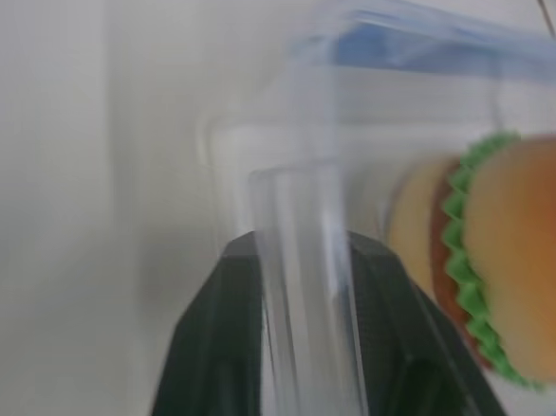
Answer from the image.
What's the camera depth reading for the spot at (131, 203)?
The spot at (131, 203) appears at a camera distance of 4.3 in.
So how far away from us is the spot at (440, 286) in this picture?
From the lens, the spot at (440, 286) is about 5.1 in away.
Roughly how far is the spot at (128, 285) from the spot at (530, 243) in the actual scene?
Going straight from the spot at (128, 285) to the spot at (530, 243) covers 4.4 in.
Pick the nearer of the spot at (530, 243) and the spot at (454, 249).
Out of the spot at (530, 243) and the spot at (454, 249), closest to the camera is the spot at (530, 243).
